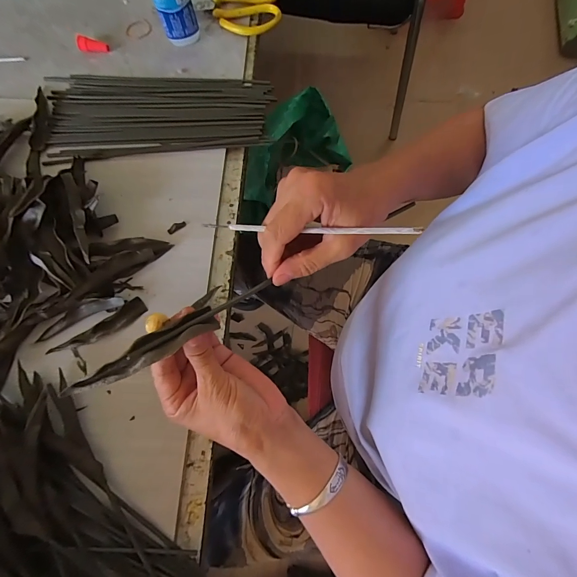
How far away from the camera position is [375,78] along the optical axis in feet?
4.838

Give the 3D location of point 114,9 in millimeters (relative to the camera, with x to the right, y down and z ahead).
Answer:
(-273, -437, 523)

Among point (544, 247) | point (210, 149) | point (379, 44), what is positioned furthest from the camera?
point (379, 44)

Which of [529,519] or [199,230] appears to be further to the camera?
[199,230]

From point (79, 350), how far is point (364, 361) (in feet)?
1.032

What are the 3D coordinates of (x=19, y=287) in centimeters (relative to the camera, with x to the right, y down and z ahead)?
(-31.8, -0.1, 39.4)

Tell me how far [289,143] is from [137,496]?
0.780m

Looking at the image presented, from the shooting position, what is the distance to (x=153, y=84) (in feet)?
1.536

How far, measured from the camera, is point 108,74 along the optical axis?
1.603 feet

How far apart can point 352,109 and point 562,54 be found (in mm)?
851

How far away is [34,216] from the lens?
14.48 inches

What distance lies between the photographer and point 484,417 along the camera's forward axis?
0.194 metres

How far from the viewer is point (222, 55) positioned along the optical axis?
482mm

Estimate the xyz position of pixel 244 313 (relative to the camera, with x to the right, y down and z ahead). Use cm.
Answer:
(-14.2, 8.3, 108.7)

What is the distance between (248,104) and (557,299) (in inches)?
16.63

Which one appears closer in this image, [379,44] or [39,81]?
[39,81]

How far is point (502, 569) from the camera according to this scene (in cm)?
17.4

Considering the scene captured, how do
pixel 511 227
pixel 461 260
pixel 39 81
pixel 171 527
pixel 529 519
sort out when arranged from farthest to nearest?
pixel 39 81
pixel 171 527
pixel 461 260
pixel 511 227
pixel 529 519

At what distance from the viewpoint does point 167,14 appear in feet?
1.469

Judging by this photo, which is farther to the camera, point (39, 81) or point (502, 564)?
point (39, 81)

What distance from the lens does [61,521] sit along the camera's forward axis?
30.4cm

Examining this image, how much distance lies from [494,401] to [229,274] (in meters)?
0.297

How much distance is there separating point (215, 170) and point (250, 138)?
2.54 inches
